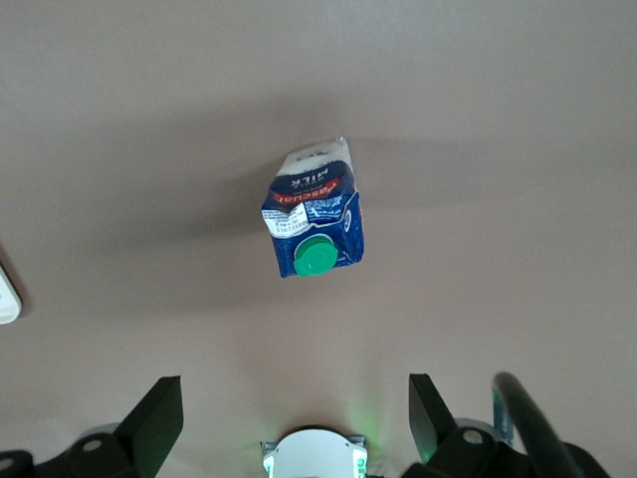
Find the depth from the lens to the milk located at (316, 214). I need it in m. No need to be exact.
about 0.28 metres

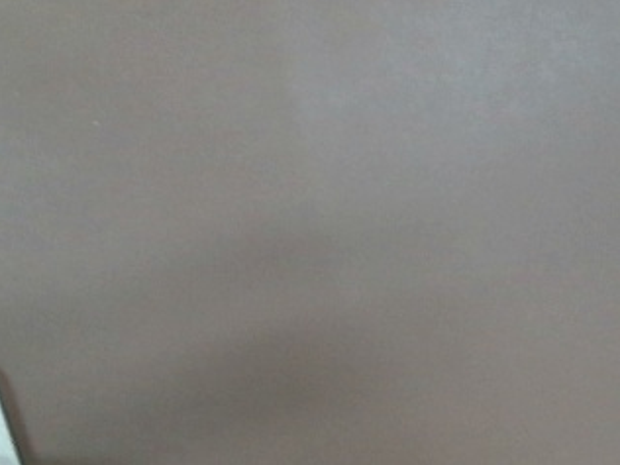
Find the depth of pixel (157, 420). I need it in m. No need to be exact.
about 0.63 metres

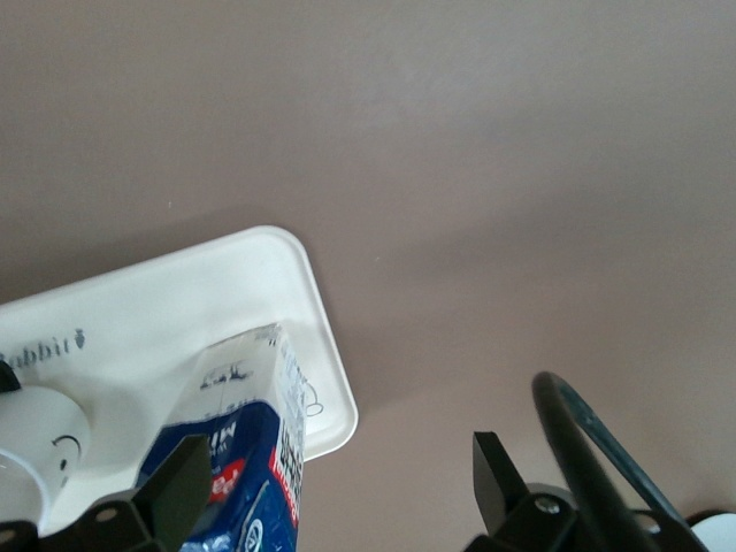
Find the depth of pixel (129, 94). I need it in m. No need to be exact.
about 0.33 metres

